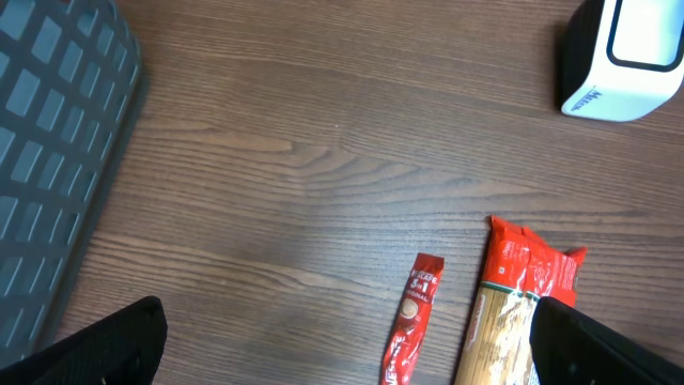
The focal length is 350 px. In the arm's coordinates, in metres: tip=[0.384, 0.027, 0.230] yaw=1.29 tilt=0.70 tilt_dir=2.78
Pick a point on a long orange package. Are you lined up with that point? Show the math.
Long orange package: at (400, 359)
Spot straight below the gripper: (325, 291)
Offset right in the image ~ 0.066 m
Offset up in the image ~ -0.058 m
Image right, in the arm's axes = (cos(yaw), sin(yaw)) = (cos(1.29), sin(1.29)) = (0.277, 0.961)
Image up, in the arm's axes = (-sin(yaw), cos(yaw)) = (-0.961, 0.277)
Move = offset right * image right + offset up * image up = 0.066 * (0.277, 0.961) + (-0.058) * (-0.961, 0.277) = (0.074, 0.047) m
Target = tip + move = (0.384, 0.027) + (0.074, 0.047) = (0.458, 0.074) m
Distance to move = sqrt(0.074**2 + 0.047**2) = 0.088 m
Lined up (within 0.02 m)? 0.088 >= 0.02, so no
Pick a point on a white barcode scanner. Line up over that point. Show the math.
White barcode scanner: at (623, 51)
Spot straight below the gripper: (325, 291)
Offset right in the image ~ 0.272 m
Offset up in the image ~ 0.217 m
Image right, in the arm's axes = (cos(yaw), sin(yaw)) = (cos(1.29), sin(1.29)) = (0.277, 0.961)
Image up, in the arm's axes = (-sin(yaw), cos(yaw)) = (-0.961, 0.277)
Move = offset right * image right + offset up * image up = 0.272 * (0.277, 0.961) + 0.217 * (-0.961, 0.277) = (-0.133, 0.322) m
Target = tip + move = (0.384, 0.027) + (-0.133, 0.322) = (0.251, 0.349) m
Distance to move = sqrt((-0.133)**2 + 0.322**2) = 0.348 m
Already lined up (within 0.02 m)? 0.348 >= 0.02, so no
